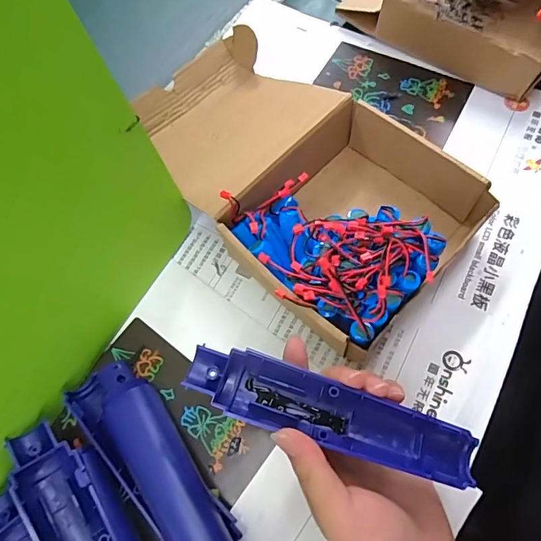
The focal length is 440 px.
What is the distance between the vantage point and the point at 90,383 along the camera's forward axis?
322 mm

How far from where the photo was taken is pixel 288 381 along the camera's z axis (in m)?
0.266

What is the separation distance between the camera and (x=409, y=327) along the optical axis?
33.4 centimetres

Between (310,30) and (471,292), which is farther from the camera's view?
(310,30)

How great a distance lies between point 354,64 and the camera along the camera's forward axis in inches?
17.53

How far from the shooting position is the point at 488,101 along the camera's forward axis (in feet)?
1.370

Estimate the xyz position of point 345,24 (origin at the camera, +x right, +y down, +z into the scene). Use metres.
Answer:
(0.080, -0.265, 0.461)

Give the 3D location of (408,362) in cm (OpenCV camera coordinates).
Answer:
(10.2, 6.8, 32.5)

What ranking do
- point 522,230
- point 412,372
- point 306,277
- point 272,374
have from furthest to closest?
1. point 522,230
2. point 412,372
3. point 306,277
4. point 272,374

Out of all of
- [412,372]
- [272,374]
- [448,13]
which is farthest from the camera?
[448,13]

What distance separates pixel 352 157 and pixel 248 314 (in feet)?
0.573

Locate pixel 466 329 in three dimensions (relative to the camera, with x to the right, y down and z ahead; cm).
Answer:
(14.8, 4.5, 33.0)

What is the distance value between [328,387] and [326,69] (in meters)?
0.329

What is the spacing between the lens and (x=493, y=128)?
1.363 ft

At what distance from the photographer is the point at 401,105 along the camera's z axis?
0.421 m

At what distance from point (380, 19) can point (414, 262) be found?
0.903 ft

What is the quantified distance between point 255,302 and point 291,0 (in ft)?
1.171

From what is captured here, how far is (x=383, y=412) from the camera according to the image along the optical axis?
0.845 ft

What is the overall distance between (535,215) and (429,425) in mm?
215

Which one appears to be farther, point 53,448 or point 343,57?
point 343,57

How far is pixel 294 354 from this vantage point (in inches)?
10.84

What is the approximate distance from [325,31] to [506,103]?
201 mm

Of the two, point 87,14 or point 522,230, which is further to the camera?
point 87,14
